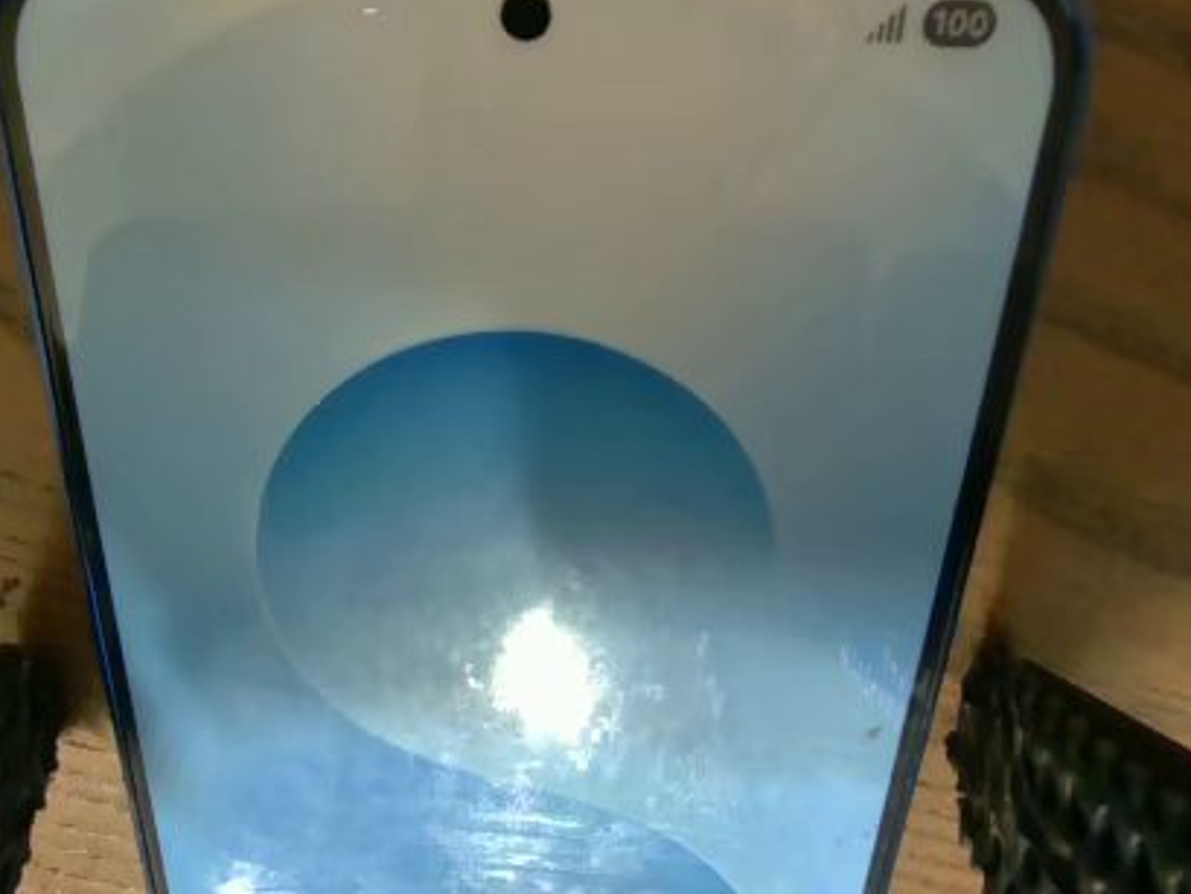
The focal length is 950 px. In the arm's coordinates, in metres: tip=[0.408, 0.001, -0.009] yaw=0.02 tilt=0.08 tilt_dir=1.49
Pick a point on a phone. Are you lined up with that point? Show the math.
Phone: at (508, 429)
Spot straight below the gripper: (503, 705)
Gap right in the picture ~ 0.000 m
Gap up in the picture ~ 0.035 m
Picture right, in the arm's axes = (cos(yaw), sin(yaw)) = (cos(0.02), sin(0.02)) = (1.000, 0.020)
Picture up, in the arm's axes = (-sin(yaw), cos(yaw)) = (-0.020, 1.000)
Move = gap right * picture right + gap up * picture up = 0.000 * (1.000, 0.020) + 0.035 * (-0.020, 1.000) = (-0.001, 0.035) m
New position = tip + move = (0.408, 0.001) + (-0.001, 0.035) = (0.407, 0.036) m
Length of the move = sqrt((-0.001)**2 + 0.035**2) = 0.035 m
Lined up (within 0.02 m)? 0.035 >= 0.02, so no
